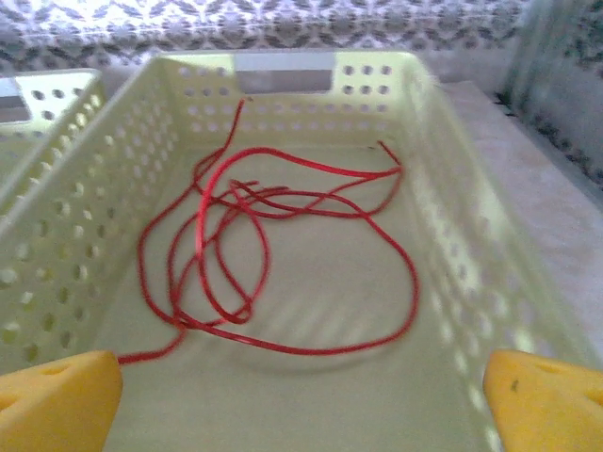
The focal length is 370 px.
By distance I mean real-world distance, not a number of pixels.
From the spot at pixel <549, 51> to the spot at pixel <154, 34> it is 43.2 cm.
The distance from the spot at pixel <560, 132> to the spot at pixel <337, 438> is 41.4 cm.
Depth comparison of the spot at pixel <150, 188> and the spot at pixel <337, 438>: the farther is the spot at pixel <150, 188>.
